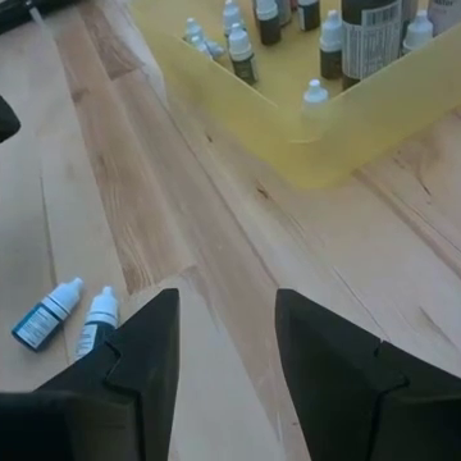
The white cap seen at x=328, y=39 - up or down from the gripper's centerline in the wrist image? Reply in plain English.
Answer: In the gripper's camera frame, the direction toward the white cap seen at x=328, y=39 is up.
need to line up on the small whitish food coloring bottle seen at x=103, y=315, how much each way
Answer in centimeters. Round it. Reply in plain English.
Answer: The sideways and vertical offset from the gripper's axis to the small whitish food coloring bottle seen at x=103, y=315 is 6 centimeters left and 7 centimeters down.
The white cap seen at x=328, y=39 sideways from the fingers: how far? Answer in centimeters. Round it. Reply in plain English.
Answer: Centering the tool tip on the white cap seen at x=328, y=39 calls for a sideways translation of 9 centimeters right.
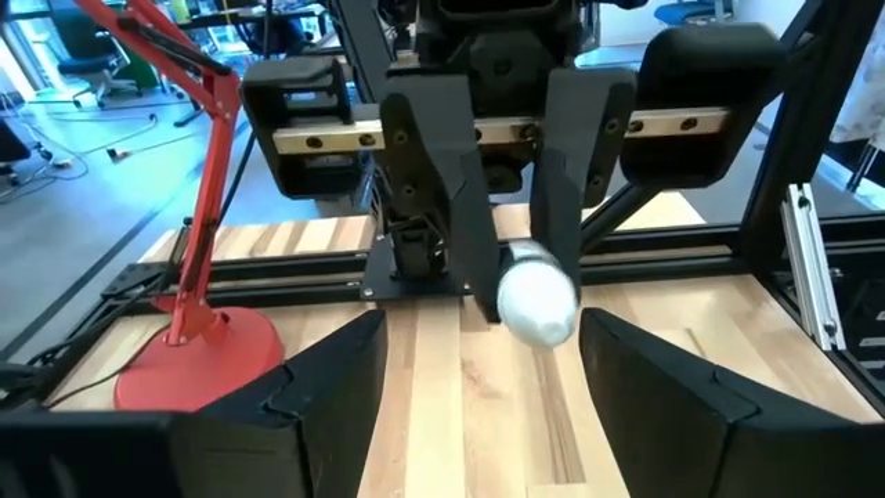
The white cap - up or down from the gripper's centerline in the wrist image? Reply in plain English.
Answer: In the gripper's camera frame, the direction toward the white cap is up.
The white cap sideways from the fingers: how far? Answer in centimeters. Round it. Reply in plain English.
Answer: Centering the tool tip on the white cap calls for a sideways translation of 1 centimeter right.
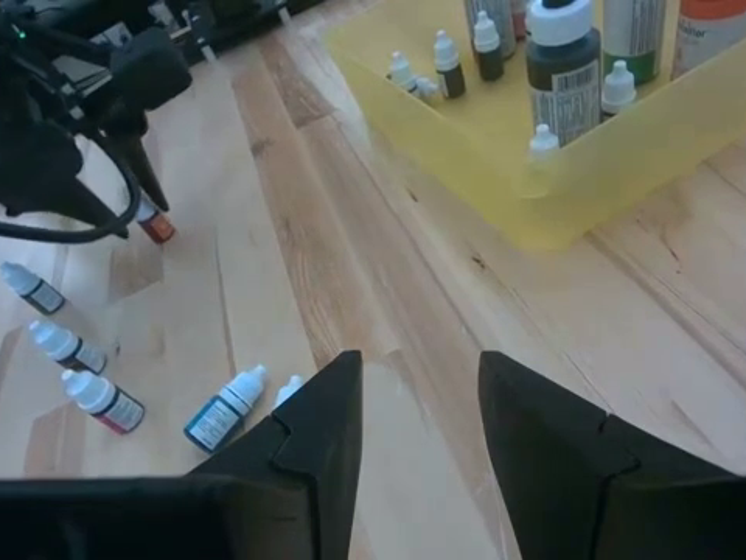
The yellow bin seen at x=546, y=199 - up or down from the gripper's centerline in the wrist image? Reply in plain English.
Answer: In the gripper's camera frame, the direction toward the yellow bin is up.
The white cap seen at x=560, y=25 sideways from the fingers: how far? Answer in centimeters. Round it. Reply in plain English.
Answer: Centering the tool tip on the white cap seen at x=560, y=25 calls for a sideways translation of 8 centimeters right.
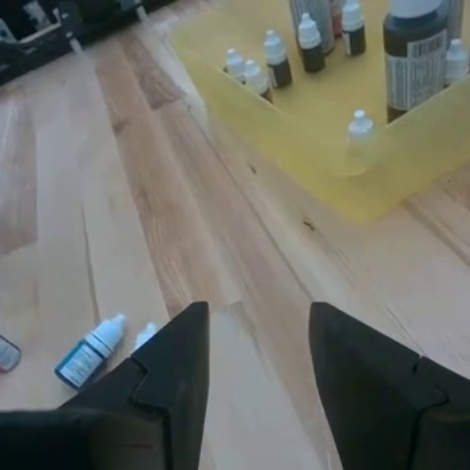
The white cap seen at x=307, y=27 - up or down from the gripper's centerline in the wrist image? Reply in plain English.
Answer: In the gripper's camera frame, the direction toward the white cap seen at x=307, y=27 is up.
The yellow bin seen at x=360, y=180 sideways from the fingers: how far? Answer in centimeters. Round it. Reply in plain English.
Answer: Centering the tool tip on the yellow bin calls for a sideways translation of 7 centimeters right.
